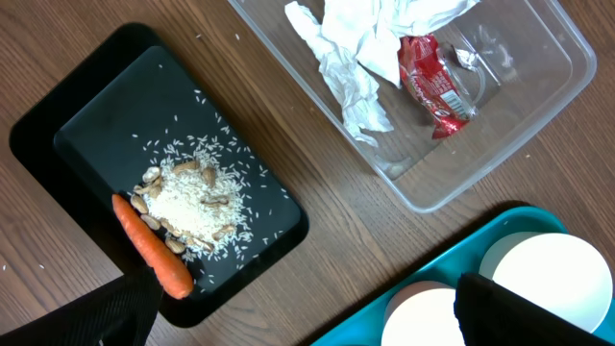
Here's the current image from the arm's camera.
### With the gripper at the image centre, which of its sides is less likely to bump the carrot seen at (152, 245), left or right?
Right.

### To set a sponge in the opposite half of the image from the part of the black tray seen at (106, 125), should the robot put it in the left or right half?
Right.

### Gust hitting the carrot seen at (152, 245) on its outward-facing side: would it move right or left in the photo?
Right.

